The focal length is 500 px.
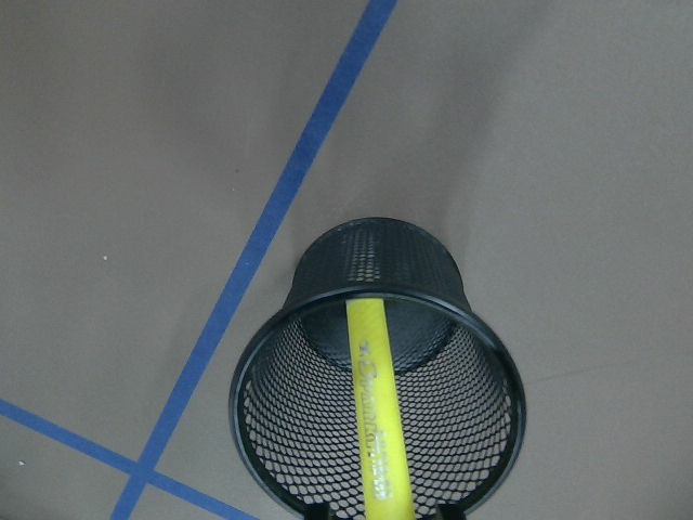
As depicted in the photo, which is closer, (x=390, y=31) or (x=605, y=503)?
(x=390, y=31)

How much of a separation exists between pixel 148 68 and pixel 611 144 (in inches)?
7.85

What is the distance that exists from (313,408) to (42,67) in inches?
7.36

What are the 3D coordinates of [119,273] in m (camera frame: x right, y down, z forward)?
(-0.110, 0.006, 0.245)

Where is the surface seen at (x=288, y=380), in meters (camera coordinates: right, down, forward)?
(-0.024, 0.048, 0.205)

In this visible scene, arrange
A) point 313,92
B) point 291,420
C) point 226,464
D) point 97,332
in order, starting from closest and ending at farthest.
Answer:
point 291,420 < point 313,92 < point 97,332 < point 226,464

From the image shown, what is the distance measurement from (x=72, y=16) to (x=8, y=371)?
0.18 m

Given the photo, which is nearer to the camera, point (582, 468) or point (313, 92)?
point (313, 92)

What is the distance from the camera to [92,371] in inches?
10.36

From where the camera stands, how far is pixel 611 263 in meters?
0.23

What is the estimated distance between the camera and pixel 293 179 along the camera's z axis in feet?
0.74

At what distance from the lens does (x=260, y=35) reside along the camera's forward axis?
0.21m

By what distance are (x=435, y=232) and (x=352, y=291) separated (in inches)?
3.92

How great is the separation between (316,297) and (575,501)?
0.22m

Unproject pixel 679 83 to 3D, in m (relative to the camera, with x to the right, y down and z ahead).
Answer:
(0.136, -0.073, 0.204)

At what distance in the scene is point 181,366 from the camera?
0.26m

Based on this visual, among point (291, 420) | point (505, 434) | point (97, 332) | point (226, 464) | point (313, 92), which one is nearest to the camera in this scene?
point (505, 434)

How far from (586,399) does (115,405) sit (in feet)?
0.80

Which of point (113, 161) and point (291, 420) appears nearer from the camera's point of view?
point (291, 420)

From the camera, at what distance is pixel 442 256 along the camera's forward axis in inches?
8.73

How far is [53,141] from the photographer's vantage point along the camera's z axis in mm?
226

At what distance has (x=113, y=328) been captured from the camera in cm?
25.4

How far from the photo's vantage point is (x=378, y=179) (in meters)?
0.22
